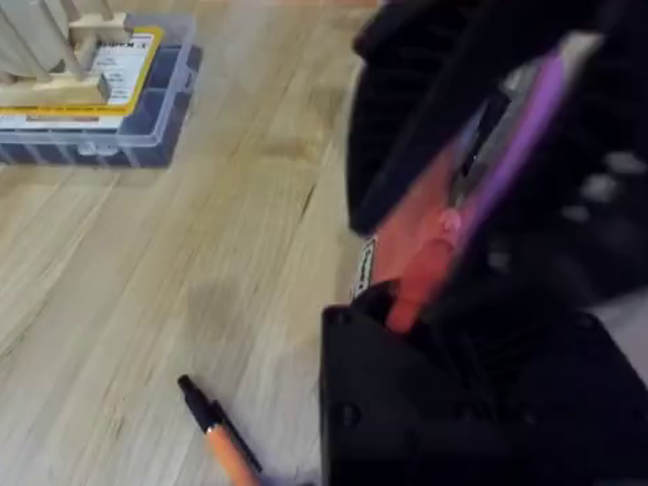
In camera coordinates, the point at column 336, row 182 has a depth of 13 inches.
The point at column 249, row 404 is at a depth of 11 inches.
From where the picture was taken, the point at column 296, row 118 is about 15 inches away.
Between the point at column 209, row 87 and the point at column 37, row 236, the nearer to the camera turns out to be the point at column 37, row 236.
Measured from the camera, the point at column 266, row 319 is 12 inches away.
